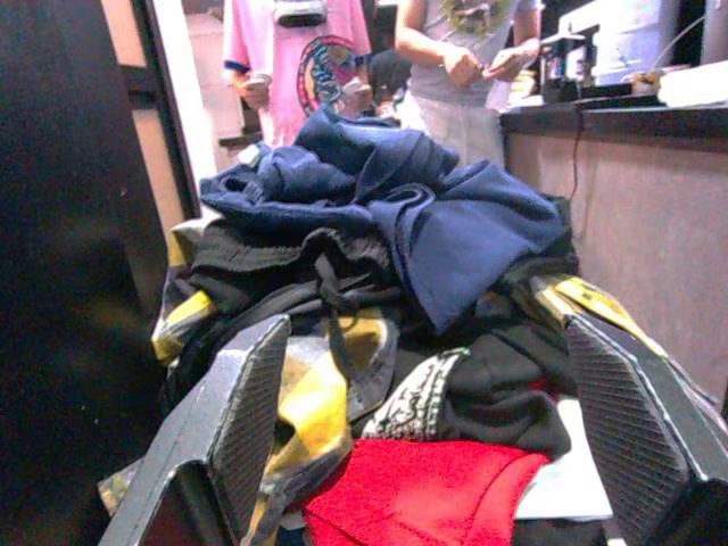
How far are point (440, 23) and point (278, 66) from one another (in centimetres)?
48.6

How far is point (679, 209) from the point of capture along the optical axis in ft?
2.46

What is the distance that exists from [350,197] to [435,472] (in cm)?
19.5

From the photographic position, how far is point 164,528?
61mm

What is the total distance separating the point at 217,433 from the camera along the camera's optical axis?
7.0 cm

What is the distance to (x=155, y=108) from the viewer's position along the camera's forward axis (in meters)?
1.04

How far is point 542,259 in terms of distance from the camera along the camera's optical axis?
1.030ft

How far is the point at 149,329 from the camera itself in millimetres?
449

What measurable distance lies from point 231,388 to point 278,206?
0.771 feet

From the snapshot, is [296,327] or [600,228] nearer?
[296,327]

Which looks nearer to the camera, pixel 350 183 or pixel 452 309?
pixel 452 309

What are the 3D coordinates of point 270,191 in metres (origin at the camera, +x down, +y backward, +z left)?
(-0.057, -0.323, 0.069)

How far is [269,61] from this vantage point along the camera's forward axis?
1355 mm

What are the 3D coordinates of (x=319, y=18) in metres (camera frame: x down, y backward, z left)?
(-0.739, -1.331, 0.144)

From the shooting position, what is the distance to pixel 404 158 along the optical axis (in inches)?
12.73

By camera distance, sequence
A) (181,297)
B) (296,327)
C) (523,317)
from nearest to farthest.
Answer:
(296,327)
(523,317)
(181,297)

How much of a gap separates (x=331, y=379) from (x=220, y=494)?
168 mm

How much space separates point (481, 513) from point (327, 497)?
75mm

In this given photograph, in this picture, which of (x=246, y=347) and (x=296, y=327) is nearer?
(x=246, y=347)

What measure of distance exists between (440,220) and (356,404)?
0.417ft

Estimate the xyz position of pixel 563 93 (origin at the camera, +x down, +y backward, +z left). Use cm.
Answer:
(-41.3, -105.5, -44.8)

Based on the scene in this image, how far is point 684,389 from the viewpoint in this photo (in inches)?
2.97

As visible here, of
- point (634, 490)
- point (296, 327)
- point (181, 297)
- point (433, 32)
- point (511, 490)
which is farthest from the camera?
point (433, 32)
